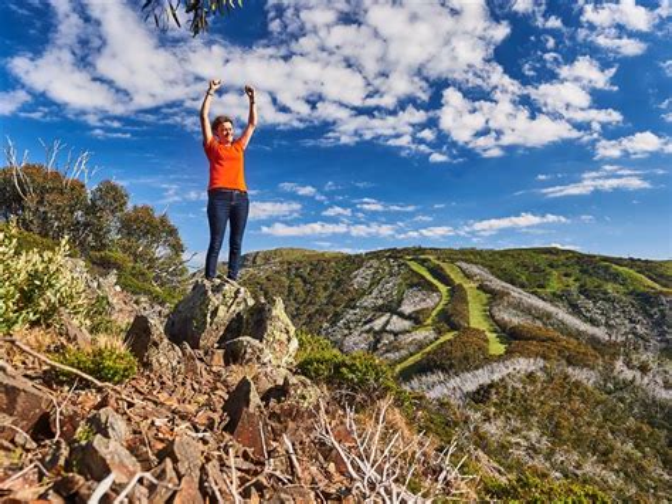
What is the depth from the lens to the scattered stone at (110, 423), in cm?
394.7
